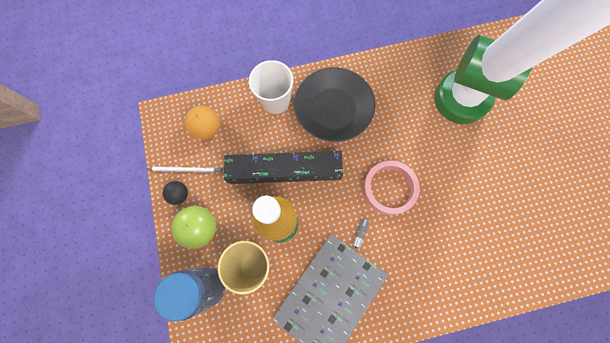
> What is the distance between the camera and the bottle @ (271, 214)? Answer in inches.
about 14.5 inches
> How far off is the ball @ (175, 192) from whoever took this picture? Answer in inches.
about 22.4 inches
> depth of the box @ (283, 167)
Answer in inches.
about 22.8 inches
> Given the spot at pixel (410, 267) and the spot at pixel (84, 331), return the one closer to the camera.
the spot at pixel (410, 267)
